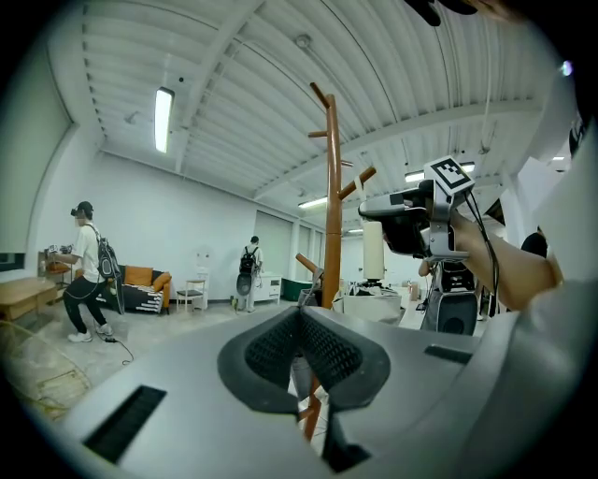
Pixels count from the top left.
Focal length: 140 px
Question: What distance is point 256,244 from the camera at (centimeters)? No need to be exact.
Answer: 384 cm

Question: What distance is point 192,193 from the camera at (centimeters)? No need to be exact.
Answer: 340 cm

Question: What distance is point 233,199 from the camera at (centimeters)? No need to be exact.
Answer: 434 cm

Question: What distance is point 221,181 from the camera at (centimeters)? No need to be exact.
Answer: 383 cm

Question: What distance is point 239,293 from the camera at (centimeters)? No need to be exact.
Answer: 338 cm

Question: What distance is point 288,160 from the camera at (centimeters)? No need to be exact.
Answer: 307 cm

